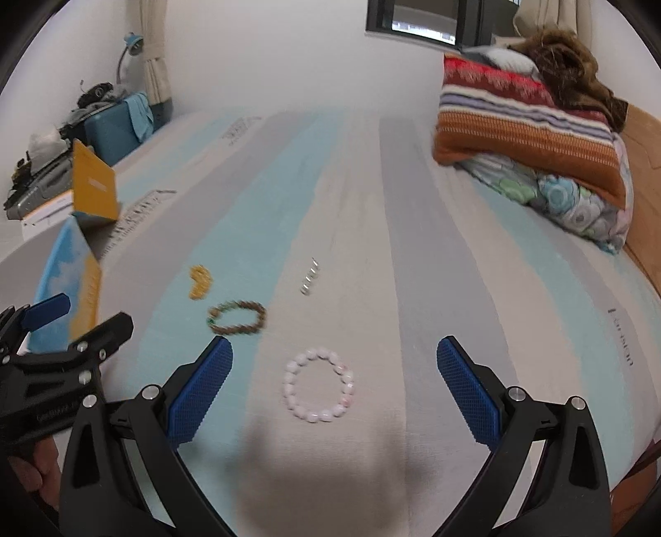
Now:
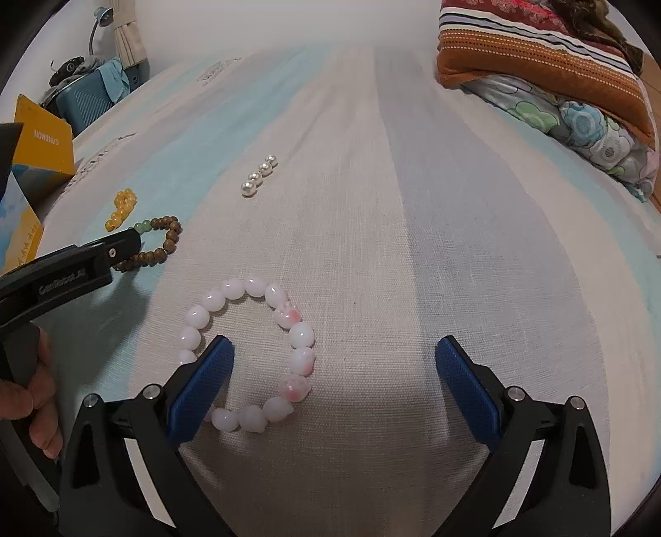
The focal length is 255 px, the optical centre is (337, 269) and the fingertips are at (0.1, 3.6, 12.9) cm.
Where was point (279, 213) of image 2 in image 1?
[327, 308]
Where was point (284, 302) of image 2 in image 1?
[339, 361]
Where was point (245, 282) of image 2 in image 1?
[317, 349]
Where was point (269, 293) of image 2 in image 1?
[331, 356]
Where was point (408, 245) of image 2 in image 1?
[399, 331]
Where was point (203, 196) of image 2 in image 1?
[273, 288]
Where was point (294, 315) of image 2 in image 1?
[345, 368]
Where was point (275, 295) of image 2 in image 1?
[334, 357]
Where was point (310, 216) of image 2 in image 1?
[346, 312]
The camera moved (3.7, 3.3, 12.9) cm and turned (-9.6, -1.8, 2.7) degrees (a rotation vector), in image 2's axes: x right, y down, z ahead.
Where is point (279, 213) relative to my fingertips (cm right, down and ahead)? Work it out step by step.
Same point in image 1: (327, 308)
Lens distortion: small
Without the rotation = (327, 308) rotated by (9.6, 1.8, -2.7) degrees = (336, 265)
Shift in x = 336 - 279 = 57 px
Pixels from centre = 336 - 337 = -1 px
Depth = (focal length * move right - pixels from centre * move ahead) / shift = (255 * 3.7 - (-1) * 12.9) / 57 = (943.5 - (-12.9)) / 57 = 956.4 / 57 = 16.8 cm
Right of the camera: about -4.0 cm
Down from the camera: about -3.8 cm
From the fingertips = (right, down, depth) - fingertips = (-4.0, -3.8, 16.8) - (0.1, 3.6, 12.9) = (-4.1, -7.4, 3.9) cm
Is that point where the fingertips would close? no
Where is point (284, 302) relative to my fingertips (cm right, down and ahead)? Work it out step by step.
Same point in image 1: (339, 361)
Lens distortion: small
Without the rotation = (339, 361) rotated by (9.6, 1.8, -2.7) degrees = (350, 315)
Shift in x = 350 - 284 = 66 px
Pixels from centre = 350 - 337 = 13 px
Depth = (focal length * move right - pixels from centre * move ahead) / shift = (255 * 3.7 - 13 * 12.9) / 66 = (943.5 - 167.7) / 66 = 775.8 / 66 = 11.8 cm
Right of the camera = (x - centre x) * depth / focal length = (284 - 337) * 11.8 / 255 = -2.5 cm
Down from the camera = (y - centre y) * depth / focal length = (302 - 269) * 11.8 / 255 = 1.5 cm
From the fingertips = (right, down, depth) - fingertips = (-2.5, 1.5, 11.8) - (0.1, 3.6, 12.9) = (-2.6, -2.1, -1.1) cm
Is that point where the fingertips would close? no
